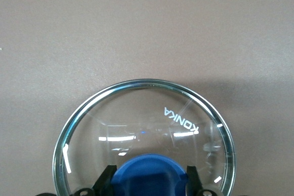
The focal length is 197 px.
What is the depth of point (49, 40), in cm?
18.8
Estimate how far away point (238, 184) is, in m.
0.215
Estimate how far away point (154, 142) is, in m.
0.194
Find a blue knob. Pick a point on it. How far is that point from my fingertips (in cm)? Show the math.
Where the fingertips would meet: pixel (151, 183), depth ≈ 16.4 cm
Blue knob: pixel (147, 191), depth ≈ 14.1 cm
Ahead = object depth − fingertip depth = 14.1 − 16.4 = -2.3 cm
Right of the fingertips ≈ -0.2 cm
Down from the fingertips ≈ -0.3 cm
Straight-line distance = √(ahead² + right² + down²) = √((-2.3)² + (-0.2)² + (-0.3)²) = 2.3 cm
